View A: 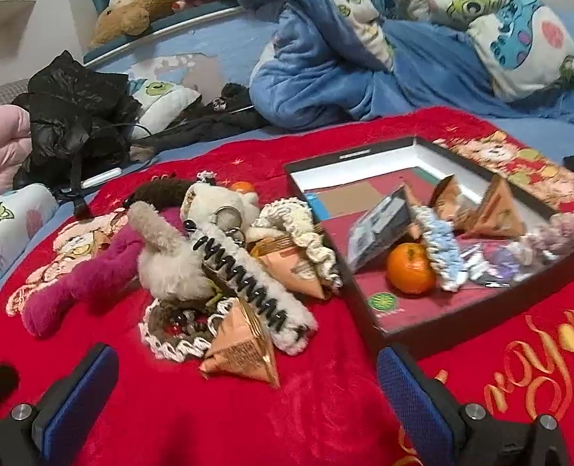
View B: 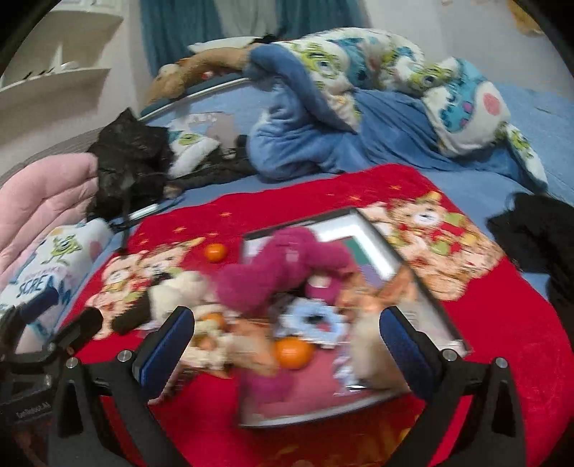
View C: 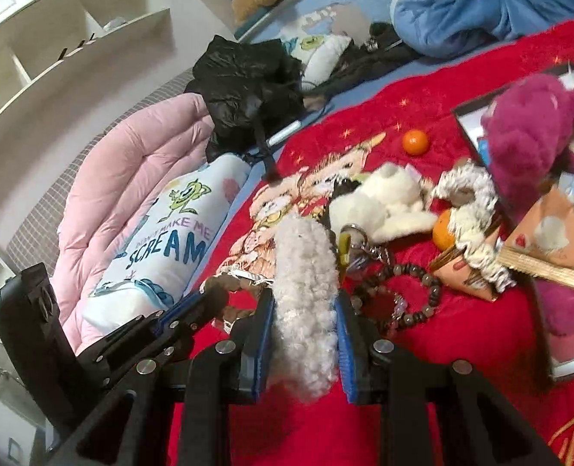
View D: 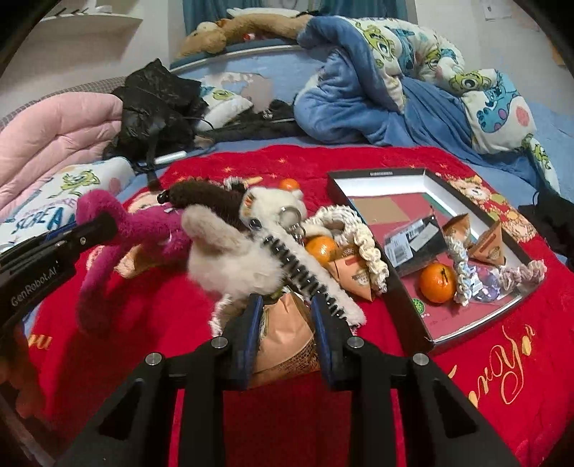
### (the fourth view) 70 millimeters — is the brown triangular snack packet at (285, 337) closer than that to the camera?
No

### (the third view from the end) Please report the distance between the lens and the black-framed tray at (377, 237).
320 millimeters

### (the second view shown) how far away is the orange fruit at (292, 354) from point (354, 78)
912 millimeters

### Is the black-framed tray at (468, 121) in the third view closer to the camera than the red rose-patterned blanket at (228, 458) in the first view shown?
No

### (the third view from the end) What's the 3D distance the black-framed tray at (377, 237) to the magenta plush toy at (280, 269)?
180 millimeters

